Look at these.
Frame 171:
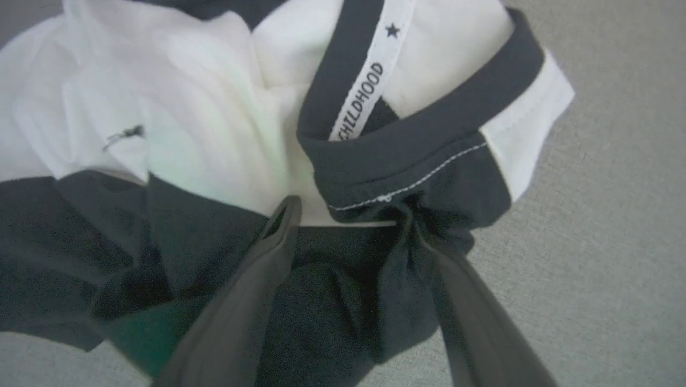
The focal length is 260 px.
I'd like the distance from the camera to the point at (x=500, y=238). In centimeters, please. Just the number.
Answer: 15.4
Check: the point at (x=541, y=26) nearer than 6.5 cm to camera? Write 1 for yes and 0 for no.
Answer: 0
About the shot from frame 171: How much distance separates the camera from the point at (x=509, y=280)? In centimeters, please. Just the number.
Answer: 15.5
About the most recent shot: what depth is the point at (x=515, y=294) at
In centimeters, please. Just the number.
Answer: 15.5
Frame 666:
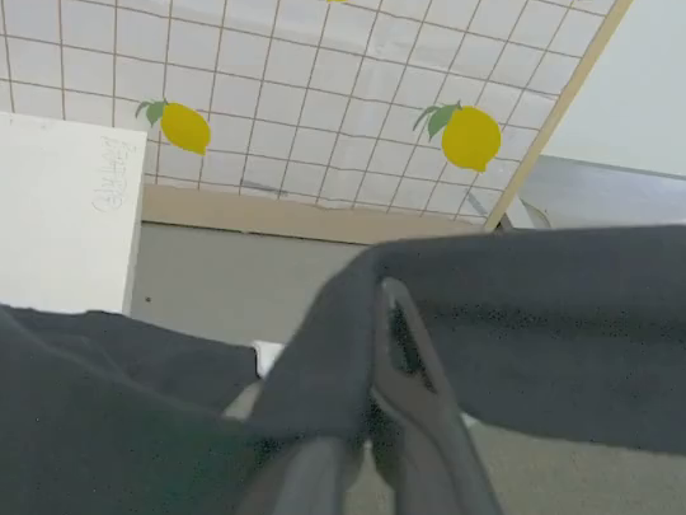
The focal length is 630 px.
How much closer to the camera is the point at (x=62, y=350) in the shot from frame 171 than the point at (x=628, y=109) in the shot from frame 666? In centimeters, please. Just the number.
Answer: 85.4
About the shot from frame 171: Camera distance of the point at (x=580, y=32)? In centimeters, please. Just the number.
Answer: 16.6
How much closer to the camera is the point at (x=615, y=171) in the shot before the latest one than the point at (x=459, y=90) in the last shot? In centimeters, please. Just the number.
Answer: 53.8
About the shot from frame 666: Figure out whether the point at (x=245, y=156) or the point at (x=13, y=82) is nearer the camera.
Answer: point at (x=13, y=82)
